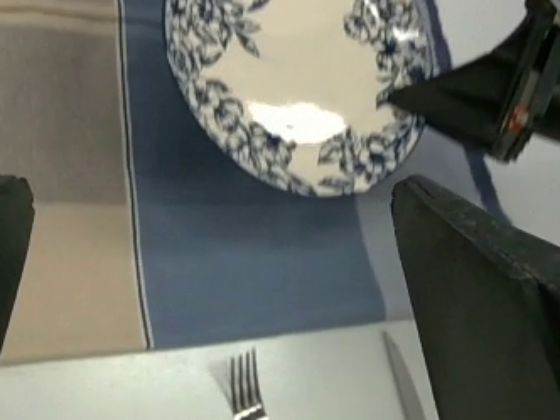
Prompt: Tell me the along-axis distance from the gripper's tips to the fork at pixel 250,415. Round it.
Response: 5 cm

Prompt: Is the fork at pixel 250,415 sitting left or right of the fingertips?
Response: Right

